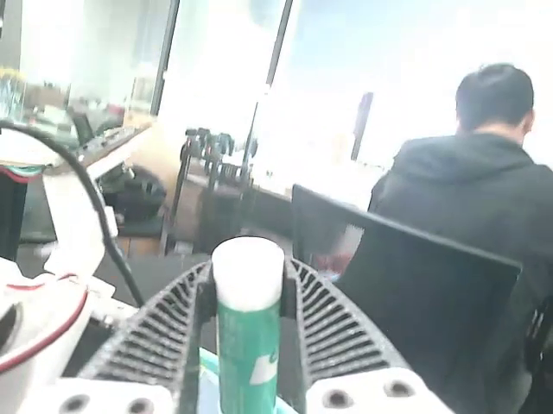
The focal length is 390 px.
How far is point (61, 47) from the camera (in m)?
2.492
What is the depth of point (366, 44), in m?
2.467
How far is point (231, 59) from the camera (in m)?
3.002
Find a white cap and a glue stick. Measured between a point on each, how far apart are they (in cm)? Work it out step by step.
White cap: at (252, 293), depth: about 11.8 cm
Glue stick: at (243, 279), depth: about 11.7 cm
Difference in the image plane: about 0.5 cm
Depth difference = 11.8 - 11.7 = 0.1 cm
Total distance = sqrt(difference in the image plane^2 + depth difference^2) = sqrt(0.5^2 + 0.1^2) = 0.5 cm
